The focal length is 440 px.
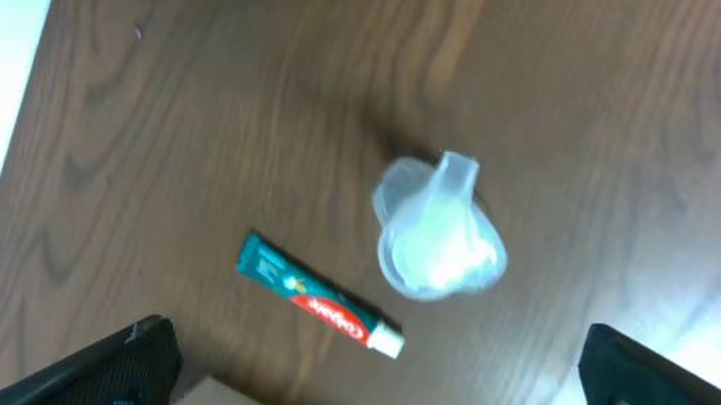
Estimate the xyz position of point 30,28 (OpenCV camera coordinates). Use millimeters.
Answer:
(-282, -149, 376)

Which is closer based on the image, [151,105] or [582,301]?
[582,301]

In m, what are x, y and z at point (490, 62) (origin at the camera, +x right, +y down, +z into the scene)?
(0.092, -0.099, 0.303)

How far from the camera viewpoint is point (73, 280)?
1.333 feet

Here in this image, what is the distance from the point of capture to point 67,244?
0.40 metres

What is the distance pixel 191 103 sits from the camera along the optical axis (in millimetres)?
362

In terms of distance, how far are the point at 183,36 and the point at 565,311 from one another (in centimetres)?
36.5

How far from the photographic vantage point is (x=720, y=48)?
0.881ft

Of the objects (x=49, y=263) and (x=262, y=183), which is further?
(x=49, y=263)

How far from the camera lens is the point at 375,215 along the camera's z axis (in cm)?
33.3

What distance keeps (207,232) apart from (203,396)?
5.23 inches

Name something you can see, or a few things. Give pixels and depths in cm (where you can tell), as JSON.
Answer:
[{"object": "toothpaste tube", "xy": [320, 298], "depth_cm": 33.0}, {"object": "clear bottle", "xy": [438, 231]}]

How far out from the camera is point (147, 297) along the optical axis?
1.277 feet

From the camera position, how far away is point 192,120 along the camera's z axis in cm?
36.3

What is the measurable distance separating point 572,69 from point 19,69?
0.45m

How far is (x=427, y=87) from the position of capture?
1.034ft

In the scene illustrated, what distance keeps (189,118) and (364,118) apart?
14.8 centimetres
